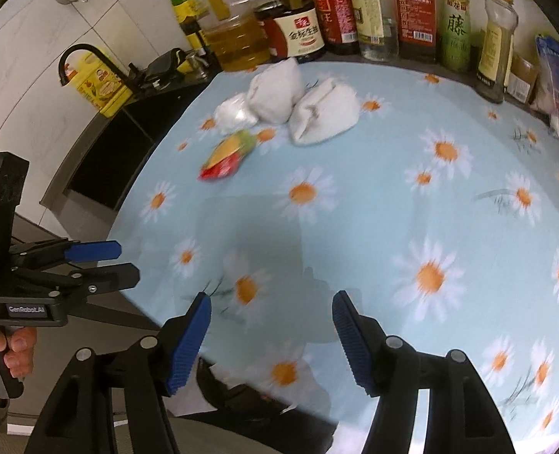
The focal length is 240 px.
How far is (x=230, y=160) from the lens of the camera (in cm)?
23.7

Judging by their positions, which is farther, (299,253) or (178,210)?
(178,210)

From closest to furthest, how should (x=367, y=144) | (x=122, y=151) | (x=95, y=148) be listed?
(x=367, y=144), (x=95, y=148), (x=122, y=151)

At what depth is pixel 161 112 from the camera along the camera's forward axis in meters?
0.53

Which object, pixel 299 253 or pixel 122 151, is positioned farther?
pixel 122 151

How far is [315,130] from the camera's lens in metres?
0.22

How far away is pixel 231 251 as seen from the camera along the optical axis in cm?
21.1

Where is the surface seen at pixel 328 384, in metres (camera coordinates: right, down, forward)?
(0.037, 0.114, 0.141)

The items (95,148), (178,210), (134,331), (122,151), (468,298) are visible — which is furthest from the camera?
(134,331)

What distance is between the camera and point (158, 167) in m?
0.30

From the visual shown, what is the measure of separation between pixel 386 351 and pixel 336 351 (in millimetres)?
97

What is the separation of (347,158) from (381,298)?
135 millimetres

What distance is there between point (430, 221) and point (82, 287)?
262 millimetres

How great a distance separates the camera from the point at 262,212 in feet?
0.72

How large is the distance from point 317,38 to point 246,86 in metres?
0.15

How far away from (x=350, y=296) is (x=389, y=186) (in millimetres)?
103

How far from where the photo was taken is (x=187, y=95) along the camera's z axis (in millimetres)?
445

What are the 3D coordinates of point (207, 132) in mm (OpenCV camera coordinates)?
(-101, -134, 305)

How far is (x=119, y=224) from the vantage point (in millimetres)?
281

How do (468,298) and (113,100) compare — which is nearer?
(468,298)

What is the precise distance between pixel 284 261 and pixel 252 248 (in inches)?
1.28

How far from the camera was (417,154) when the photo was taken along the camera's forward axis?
0.652ft

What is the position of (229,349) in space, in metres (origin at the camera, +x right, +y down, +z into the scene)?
(-0.041, 0.101, 0.173)
